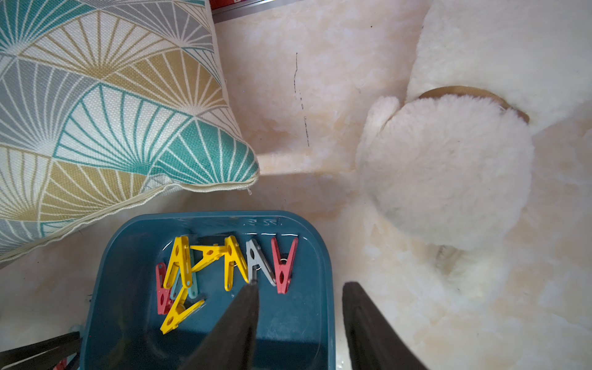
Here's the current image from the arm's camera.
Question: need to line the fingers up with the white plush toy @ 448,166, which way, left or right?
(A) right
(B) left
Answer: (A)

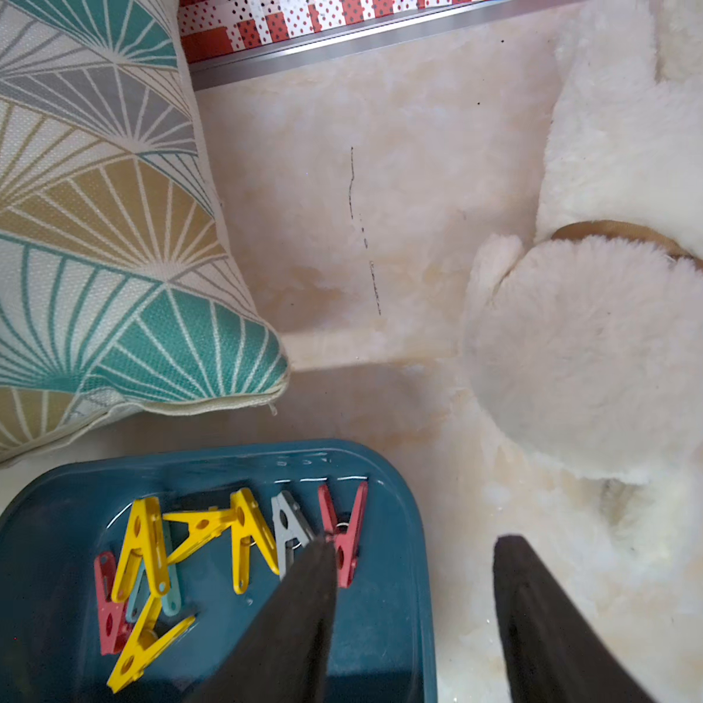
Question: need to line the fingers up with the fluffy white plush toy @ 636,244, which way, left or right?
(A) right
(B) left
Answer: (A)

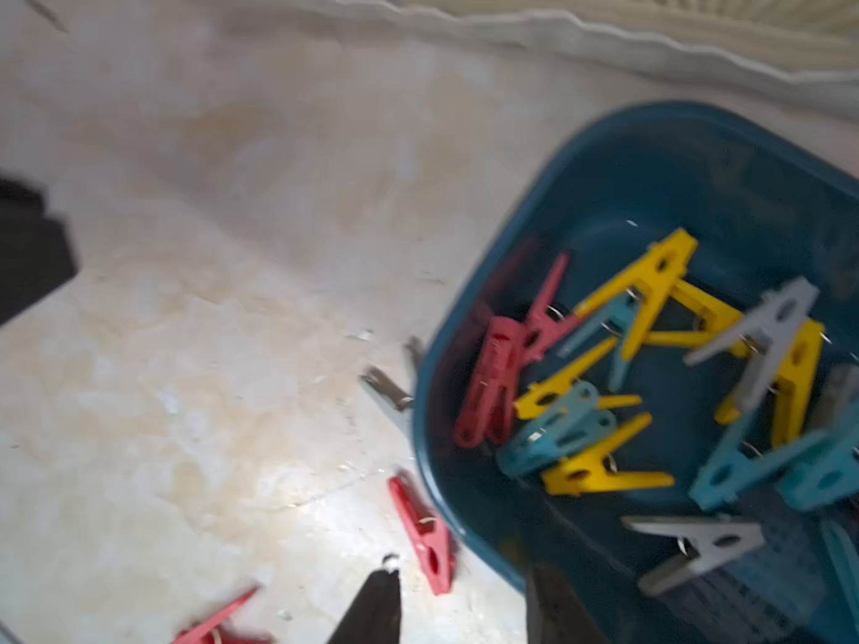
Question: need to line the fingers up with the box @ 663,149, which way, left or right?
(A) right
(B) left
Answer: (A)

